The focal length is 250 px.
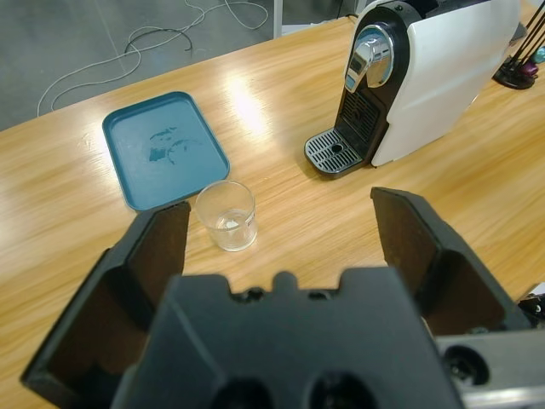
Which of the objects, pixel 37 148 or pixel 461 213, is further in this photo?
pixel 37 148

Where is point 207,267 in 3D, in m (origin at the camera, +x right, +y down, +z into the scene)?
(-0.101, 0.066, 0.358)

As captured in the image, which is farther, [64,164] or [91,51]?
[91,51]

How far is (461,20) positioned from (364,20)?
102mm

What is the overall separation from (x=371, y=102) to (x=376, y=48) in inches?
2.81

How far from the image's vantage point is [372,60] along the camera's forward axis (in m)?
0.28

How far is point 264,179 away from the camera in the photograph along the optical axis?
425 millimetres

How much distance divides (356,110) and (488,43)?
16.8cm

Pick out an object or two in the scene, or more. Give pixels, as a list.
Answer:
- glass [226, 215]

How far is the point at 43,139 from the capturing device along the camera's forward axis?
17.90 inches

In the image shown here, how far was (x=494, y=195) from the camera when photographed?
413mm

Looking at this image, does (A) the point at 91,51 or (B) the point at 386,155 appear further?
(A) the point at 91,51

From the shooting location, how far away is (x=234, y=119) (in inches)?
19.00

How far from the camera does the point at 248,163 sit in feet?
1.44

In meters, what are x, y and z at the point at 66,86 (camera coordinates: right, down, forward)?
(-1.389, -0.882, 1.625)

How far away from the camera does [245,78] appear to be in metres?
0.53

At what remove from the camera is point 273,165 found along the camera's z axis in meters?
0.44

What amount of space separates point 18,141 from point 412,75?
0.65m
